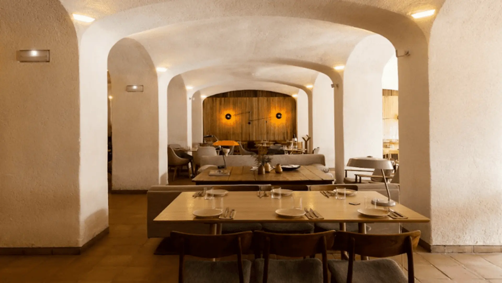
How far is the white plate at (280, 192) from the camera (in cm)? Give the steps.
Edge pixels: (271, 191), (292, 192)
True span: about 21.4 cm
Apparent span = sqrt((292 - 271)^2 + (192 - 191)^2) = 21 px
Focal length: about 330 px
Distance = focal length * true span / apparent span = 330 * 21.4 / 21 = 336.3 cm
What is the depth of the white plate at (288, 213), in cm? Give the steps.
Edge pixels: (275, 213), (305, 212)
True span: about 22.8 cm
Apparent span = sqrt((305 - 275)^2 + (213 - 212)^2) = 30 px
Distance = focal length * true span / apparent span = 330 * 22.8 / 30 = 250.8 cm
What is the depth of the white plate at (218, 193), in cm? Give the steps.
Edge pixels: (206, 192), (228, 192)
True span: about 21.6 cm
Apparent span = 228 - 206 = 22 px
Distance = focal length * true span / apparent span = 330 * 21.6 / 22 = 324.0 cm
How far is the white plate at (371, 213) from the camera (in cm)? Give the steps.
Edge pixels: (357, 211), (389, 213)
True span: about 23.9 cm
Apparent span = sqrt((389 - 357)^2 + (213 - 211)^2) = 32 px
Distance = focal length * true span / apparent span = 330 * 23.9 / 32 = 246.5 cm
